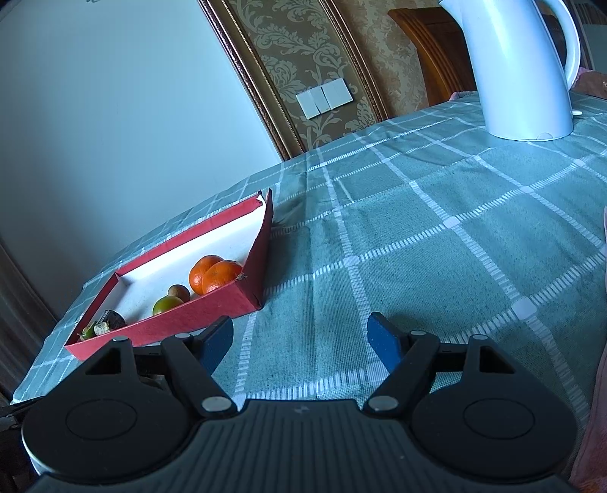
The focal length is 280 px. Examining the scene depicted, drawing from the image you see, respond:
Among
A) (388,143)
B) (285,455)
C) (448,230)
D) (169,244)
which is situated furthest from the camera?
(388,143)

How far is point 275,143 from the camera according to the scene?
0.823 m

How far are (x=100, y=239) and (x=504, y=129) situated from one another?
1.189 metres

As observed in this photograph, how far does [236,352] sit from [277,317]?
4.1 cm

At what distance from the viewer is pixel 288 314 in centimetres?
20.7

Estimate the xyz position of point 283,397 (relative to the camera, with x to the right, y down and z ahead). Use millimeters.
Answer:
(-10, 83, 148)

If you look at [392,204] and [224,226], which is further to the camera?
[224,226]

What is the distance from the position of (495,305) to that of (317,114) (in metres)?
0.835

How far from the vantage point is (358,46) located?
0.767 meters

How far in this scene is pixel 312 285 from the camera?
22.4cm

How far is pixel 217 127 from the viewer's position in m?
0.835

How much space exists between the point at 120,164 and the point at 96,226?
249 mm

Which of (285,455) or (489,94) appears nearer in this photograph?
(285,455)

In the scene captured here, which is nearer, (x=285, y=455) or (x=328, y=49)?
(x=285, y=455)

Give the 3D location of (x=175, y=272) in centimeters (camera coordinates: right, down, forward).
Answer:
(-17.6, 2.6, 37.2)

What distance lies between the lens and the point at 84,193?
795 millimetres

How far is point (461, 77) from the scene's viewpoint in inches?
30.46

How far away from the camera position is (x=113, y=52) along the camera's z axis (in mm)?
621

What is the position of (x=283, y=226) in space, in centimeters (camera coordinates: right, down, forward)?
(-2.1, -3.3, 34.3)

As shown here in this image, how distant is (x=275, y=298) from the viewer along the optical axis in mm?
231

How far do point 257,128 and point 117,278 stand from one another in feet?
2.158

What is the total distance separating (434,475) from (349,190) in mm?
336

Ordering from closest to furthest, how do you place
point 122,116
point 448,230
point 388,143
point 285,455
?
point 285,455
point 448,230
point 388,143
point 122,116
